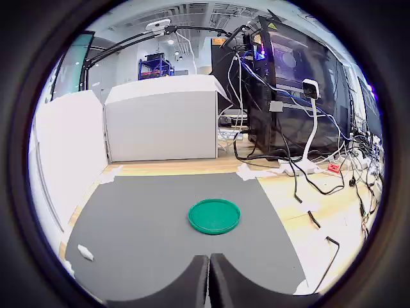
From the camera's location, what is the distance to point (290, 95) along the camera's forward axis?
416 mm

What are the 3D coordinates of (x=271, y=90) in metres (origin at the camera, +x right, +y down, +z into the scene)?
(0.172, -0.181, 0.419)

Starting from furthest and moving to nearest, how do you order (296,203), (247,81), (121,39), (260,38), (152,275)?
(121,39) → (247,81) → (260,38) → (296,203) → (152,275)

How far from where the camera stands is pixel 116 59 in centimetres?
335.3

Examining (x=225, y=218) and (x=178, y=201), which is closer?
(x=225, y=218)

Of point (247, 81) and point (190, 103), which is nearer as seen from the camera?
point (190, 103)

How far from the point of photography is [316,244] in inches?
7.44

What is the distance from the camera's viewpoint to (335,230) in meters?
0.197

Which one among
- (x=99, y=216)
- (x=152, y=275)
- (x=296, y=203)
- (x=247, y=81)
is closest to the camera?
(x=152, y=275)

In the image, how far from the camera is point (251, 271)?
17.5cm

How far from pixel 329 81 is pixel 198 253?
2.150 feet

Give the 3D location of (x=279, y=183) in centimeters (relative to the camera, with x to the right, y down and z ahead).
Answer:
(16.4, 5.6, 37.9)

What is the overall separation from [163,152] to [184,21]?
15.690 feet

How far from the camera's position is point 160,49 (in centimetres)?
430.7

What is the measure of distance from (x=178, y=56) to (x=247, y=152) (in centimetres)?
505.6

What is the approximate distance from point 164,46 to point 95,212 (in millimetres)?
5473

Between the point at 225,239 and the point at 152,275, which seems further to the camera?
the point at 225,239

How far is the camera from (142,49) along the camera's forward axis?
11.887 ft

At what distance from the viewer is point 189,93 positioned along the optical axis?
446 millimetres

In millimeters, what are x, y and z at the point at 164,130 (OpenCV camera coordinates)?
(-115, -78, 486)

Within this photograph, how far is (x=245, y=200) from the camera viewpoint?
332 mm

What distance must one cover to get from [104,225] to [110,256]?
8.3cm

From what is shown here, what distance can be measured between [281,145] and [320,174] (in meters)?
0.156
